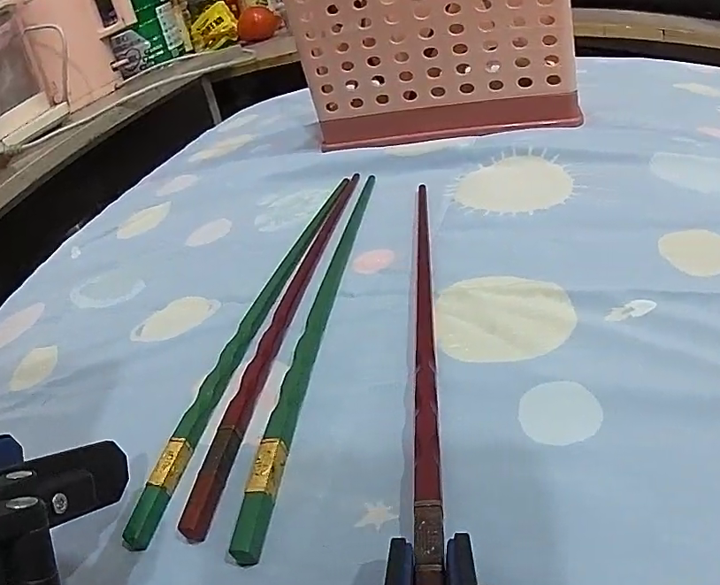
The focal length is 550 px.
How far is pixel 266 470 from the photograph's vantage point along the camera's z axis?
15.1cm

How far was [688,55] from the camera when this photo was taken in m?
0.540

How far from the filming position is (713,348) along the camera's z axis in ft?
0.494

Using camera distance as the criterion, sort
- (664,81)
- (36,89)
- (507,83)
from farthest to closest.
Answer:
(36,89) → (664,81) → (507,83)

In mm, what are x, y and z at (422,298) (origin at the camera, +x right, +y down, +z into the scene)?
(23, 2, 205)

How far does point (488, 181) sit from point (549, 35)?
126mm

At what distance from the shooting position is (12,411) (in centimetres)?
23.1

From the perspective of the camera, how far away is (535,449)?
13.9 cm

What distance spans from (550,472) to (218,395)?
0.118 meters

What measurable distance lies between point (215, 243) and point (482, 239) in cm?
15.2

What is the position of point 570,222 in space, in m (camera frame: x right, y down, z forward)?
(0.092, -0.034, 0.233)

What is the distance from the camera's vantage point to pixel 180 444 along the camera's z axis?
0.565 feet

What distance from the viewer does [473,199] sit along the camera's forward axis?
270 millimetres

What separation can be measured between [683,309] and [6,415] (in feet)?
0.993

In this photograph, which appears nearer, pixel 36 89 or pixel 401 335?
pixel 401 335

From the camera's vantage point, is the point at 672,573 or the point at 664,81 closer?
the point at 672,573

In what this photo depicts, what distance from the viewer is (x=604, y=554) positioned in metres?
0.107

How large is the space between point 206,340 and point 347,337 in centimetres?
6.6

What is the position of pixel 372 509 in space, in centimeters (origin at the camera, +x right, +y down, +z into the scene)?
(0.3, 5.6, 13.6)

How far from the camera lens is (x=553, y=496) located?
0.125 metres

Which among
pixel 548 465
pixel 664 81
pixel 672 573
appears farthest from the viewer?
pixel 664 81

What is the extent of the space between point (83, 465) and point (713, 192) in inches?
11.32
